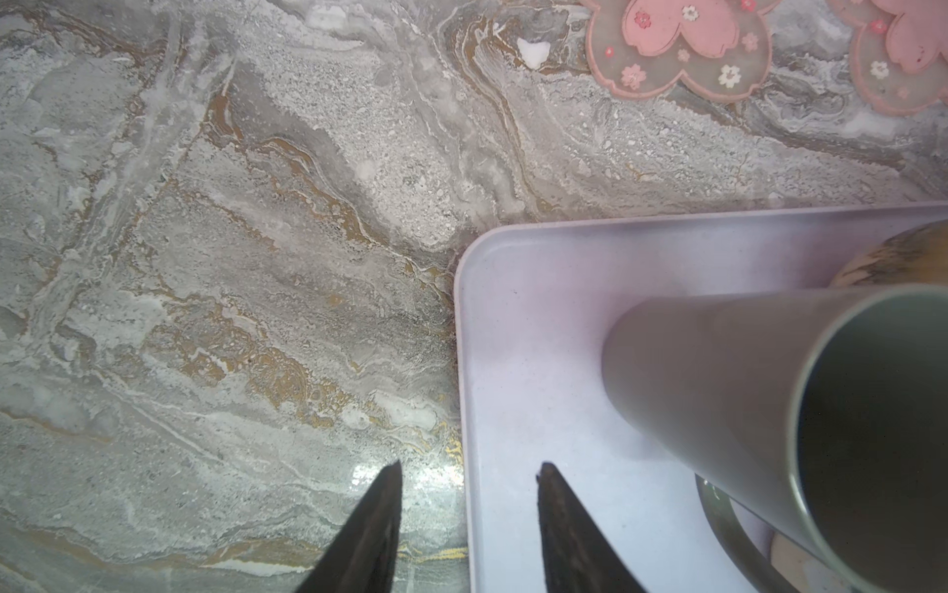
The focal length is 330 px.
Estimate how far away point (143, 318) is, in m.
0.19
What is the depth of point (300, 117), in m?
0.20
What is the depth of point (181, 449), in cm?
19.1
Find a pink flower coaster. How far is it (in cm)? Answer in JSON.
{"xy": [653, 42], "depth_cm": 21.2}
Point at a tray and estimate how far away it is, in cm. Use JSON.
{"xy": [548, 282], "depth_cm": 20.1}
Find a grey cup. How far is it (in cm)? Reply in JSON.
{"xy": [791, 390], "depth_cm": 8.7}
